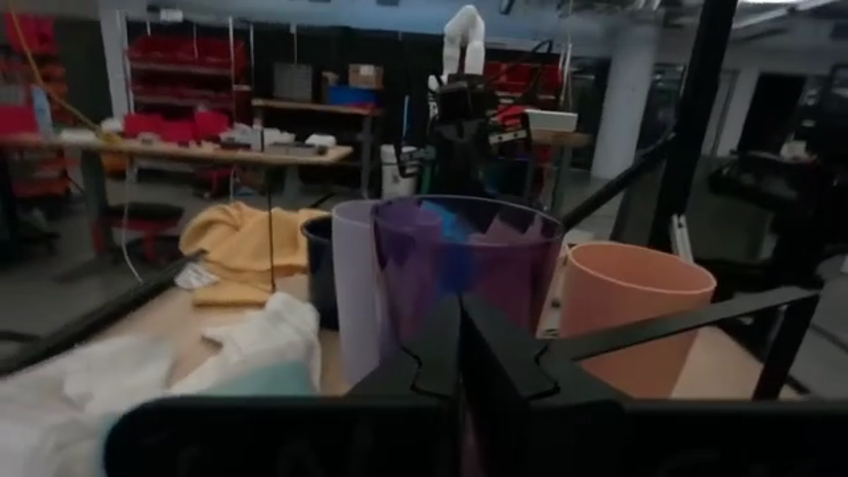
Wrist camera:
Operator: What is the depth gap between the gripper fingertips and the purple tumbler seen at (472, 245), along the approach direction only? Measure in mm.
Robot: roughly 68 mm
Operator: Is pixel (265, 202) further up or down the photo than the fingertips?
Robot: up
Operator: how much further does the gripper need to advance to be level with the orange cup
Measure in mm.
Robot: roughly 105 mm
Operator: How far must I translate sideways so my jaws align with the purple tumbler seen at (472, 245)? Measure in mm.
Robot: right by 8 mm
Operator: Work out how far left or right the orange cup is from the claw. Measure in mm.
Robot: right by 94 mm
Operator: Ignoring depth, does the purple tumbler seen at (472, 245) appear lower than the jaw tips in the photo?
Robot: no
